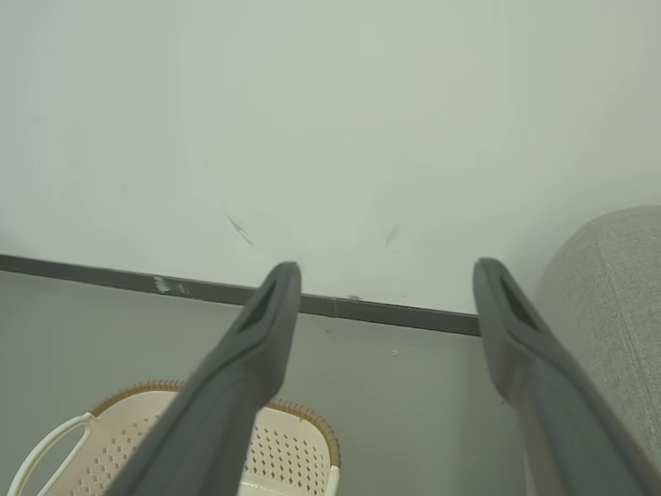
Tell me how far into the scene the spot at (613,205) sits, measured from the camera.
about 51.3 cm

Camera distance of the seat at (645,313)?
about 27.9 cm

Which is the more distant of the spot at (207,170) and the basket at (63,472)?
the spot at (207,170)

The spot at (229,220) is how far from the camera?
about 69.7 cm

Can you measure the seat at (645,313) to the basket at (63,472)?
about 55.0 cm

